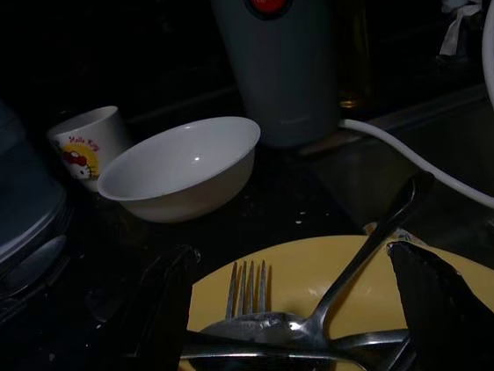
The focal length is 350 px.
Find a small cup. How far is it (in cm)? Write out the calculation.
Pixel: (88, 140)
Edges: (65, 165), (124, 127)
Apparent span = sqrt((124 - 65)^2 + (165 - 127)^2) = 70 px
True span: about 7.6 cm
Distance = focal length * true span / apparent span = 350 * 7.6 / 70 = 38.0 cm
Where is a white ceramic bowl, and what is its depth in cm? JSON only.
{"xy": [177, 175], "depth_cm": 36.1}
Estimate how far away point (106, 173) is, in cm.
31.0
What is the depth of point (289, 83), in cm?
35.5
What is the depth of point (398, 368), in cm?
14.0
